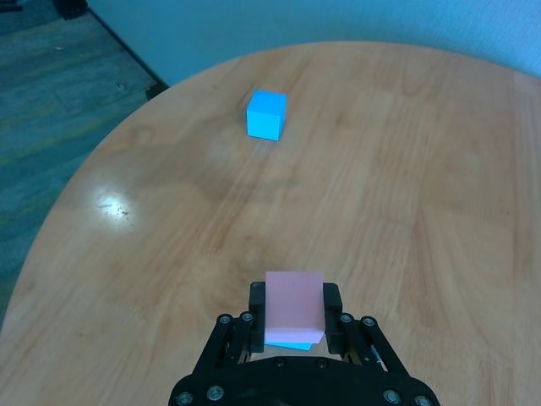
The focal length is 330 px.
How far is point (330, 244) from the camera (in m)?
0.256
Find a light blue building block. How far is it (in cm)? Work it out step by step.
Location: (265, 112)
Edge pixels: (261, 137), (270, 91)
Span in the image = √((270 − 261)² + (137 − 91)²) = 47 px
Real span ≈ 4.2 cm
Depth = focal length × real span ÷ span in the image = 330 × 4.2 ÷ 47 = 29.5 cm
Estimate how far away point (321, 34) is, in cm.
61.9
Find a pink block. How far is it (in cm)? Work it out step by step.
Location: (293, 293)
Edge pixels: (294, 271), (294, 342)
Span in the image = 342 − 271 = 71 px
Real span ≈ 3.4 cm
Depth = focal length × real span ÷ span in the image = 330 × 3.4 ÷ 71 = 15.8 cm
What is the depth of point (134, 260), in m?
0.244
